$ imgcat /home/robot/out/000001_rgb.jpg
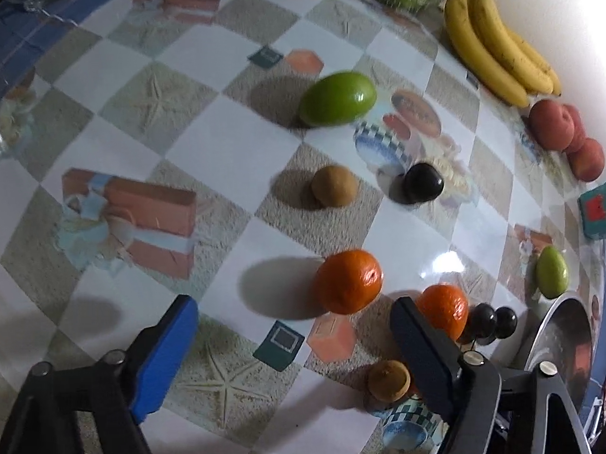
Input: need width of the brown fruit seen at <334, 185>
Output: 2.7 centimeters.
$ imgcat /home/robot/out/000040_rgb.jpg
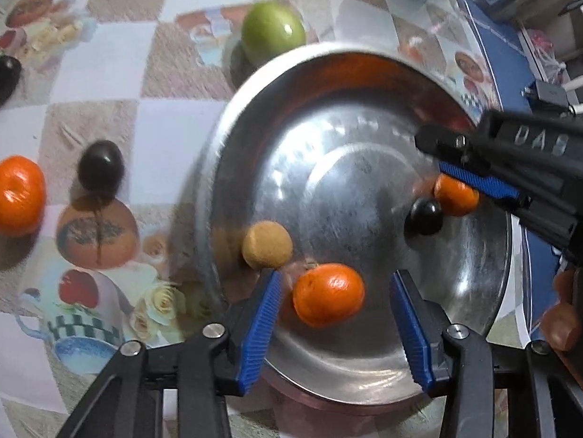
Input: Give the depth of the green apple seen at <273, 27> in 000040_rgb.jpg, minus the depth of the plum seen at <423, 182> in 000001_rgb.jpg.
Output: -3.9 centimeters.
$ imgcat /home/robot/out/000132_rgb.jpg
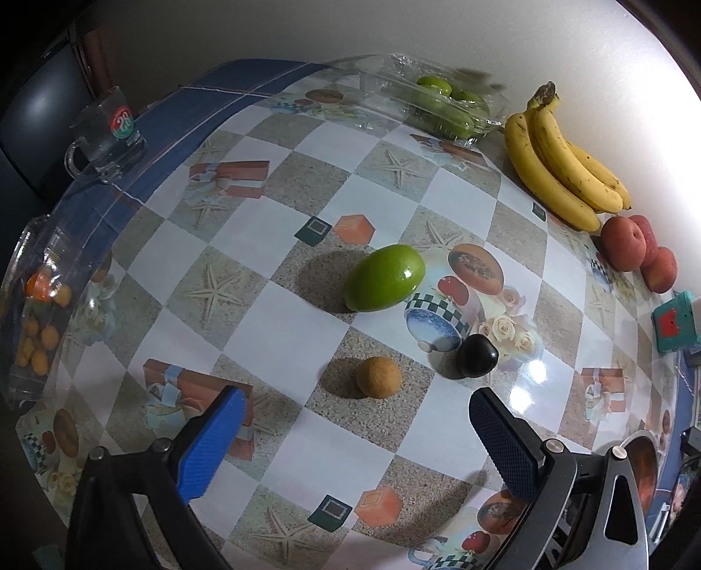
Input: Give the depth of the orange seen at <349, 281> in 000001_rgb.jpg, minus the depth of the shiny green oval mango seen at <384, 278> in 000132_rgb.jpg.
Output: -2.5 centimeters.
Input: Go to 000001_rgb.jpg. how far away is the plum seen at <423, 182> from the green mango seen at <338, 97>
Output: 8.1 centimeters.
